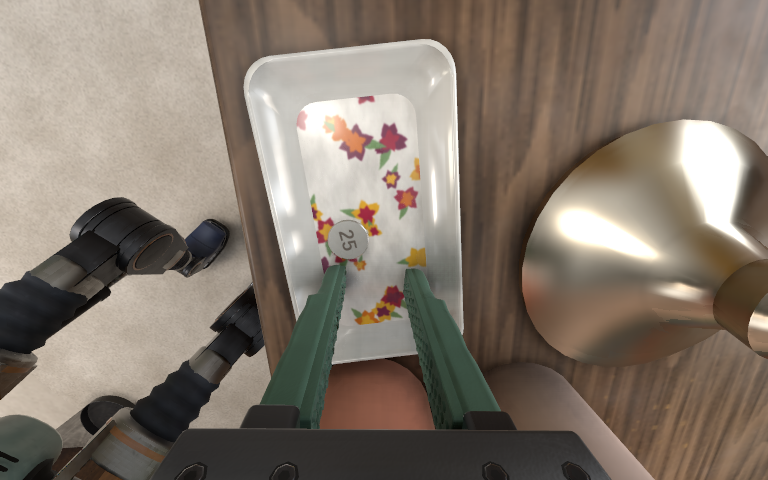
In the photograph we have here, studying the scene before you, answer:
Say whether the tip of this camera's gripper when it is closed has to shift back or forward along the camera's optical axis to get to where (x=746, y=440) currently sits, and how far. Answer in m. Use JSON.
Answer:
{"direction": "forward", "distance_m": 0.060}

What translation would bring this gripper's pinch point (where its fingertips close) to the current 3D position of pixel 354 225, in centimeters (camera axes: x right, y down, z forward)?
(-1.2, -3.3, -1.1)

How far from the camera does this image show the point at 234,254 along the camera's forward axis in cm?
95.9

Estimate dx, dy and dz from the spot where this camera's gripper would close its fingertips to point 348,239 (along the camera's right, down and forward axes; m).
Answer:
(-0.015, -0.025, -0.009)

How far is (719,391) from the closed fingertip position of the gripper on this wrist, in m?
0.286

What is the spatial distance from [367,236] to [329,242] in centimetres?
2.2

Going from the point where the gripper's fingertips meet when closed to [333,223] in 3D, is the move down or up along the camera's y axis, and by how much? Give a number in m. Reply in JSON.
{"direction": "up", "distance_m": 0.034}

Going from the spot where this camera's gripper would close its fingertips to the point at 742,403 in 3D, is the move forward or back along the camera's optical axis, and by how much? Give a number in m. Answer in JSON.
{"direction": "forward", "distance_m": 0.048}

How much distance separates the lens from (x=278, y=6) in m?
0.129

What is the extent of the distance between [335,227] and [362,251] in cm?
2.1

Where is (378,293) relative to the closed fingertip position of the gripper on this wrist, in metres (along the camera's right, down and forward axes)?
(0.002, 0.009, 0.004)

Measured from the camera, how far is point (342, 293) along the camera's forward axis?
13.9 cm

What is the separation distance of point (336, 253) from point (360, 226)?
22mm

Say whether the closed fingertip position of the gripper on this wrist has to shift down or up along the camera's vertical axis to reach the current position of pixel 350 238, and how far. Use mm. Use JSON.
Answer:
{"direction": "up", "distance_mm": 25}

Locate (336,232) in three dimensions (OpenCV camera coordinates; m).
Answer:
(-0.027, -0.004, 0.156)

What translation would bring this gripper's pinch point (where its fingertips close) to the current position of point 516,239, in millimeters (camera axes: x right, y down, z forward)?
(88, -25, 1)

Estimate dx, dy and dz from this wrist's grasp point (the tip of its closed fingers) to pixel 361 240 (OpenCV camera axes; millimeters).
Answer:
(-8, -24, -9)

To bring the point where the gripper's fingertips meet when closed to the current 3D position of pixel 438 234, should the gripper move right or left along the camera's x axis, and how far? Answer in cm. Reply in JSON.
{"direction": "right", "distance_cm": 3.7}

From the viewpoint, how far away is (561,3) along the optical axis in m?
0.134

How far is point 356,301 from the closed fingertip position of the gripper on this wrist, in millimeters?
20
